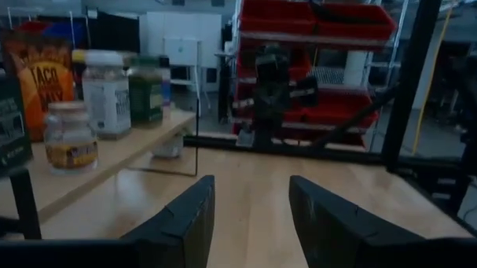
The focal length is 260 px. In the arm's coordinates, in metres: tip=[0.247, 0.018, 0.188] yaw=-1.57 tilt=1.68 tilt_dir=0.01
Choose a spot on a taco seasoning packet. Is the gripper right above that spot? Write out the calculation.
Taco seasoning packet: at (43, 67)
Where the gripper would land: below the image
Gap right in the image ≈ -0.231 m
Gap up in the image ≈ 0.196 m
Image right, in the arm's axes = (cos(yaw), sin(yaw)) = (cos(-1.57), sin(-1.57)) = (0.001, -1.000)
Image up, in the arm's axes = (-sin(yaw), cos(yaw)) = (1.000, 0.001)
Move = gap right * image right + gap up * image up = -0.231 * (0.001, -1.000) + 0.196 * (1.000, 0.001) = (0.196, 0.231) m
Goal = tip + move = (0.247, 0.018) + (0.196, 0.231) = (0.443, 0.249) m
Length of the move = sqrt(0.196^2 + 0.231^2) = 0.303 m
Lined up (within 0.02 m)? 0.303 >= 0.02, so no
